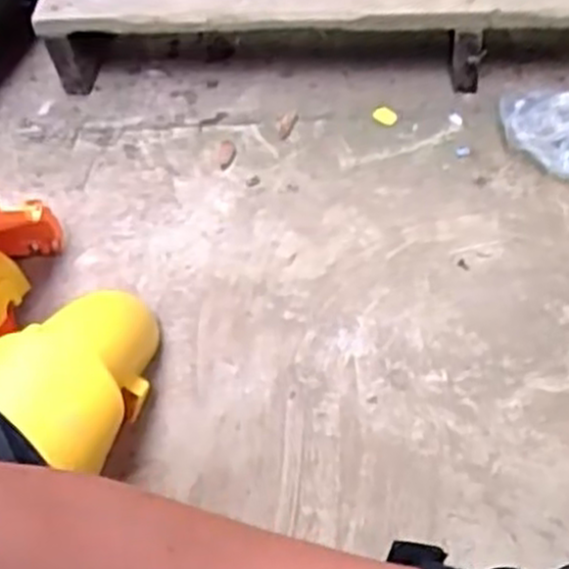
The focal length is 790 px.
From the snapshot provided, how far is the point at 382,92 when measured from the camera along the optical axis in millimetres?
1105

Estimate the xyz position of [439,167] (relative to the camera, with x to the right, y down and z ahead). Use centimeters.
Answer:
(19.7, -14.5, 99.9)

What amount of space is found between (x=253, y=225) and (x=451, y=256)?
9.44 inches

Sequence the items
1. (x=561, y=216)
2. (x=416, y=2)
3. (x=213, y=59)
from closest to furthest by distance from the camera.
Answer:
(x=561, y=216), (x=416, y=2), (x=213, y=59)

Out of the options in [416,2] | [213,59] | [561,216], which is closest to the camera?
[561,216]

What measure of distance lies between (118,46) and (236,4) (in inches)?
7.09

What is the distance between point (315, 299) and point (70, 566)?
67.7cm

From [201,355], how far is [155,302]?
93 mm

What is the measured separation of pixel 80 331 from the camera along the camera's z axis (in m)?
0.704

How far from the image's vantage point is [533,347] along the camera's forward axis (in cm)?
79.7

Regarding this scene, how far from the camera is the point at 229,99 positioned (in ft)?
3.695

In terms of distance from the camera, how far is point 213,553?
0.239m

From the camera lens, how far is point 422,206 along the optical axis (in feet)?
3.143

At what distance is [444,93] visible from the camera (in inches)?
43.10

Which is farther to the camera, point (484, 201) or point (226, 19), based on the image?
point (226, 19)

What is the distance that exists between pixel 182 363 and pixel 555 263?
43.0cm

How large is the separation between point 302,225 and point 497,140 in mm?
286

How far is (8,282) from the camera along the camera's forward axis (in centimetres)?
89.7

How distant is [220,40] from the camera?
1.174 metres

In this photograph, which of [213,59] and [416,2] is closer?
[416,2]

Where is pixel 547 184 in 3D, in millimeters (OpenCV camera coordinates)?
(326, -123, 961)

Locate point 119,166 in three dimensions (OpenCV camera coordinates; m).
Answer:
(-0.206, -0.146, 1.067)

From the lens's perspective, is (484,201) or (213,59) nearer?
(484,201)
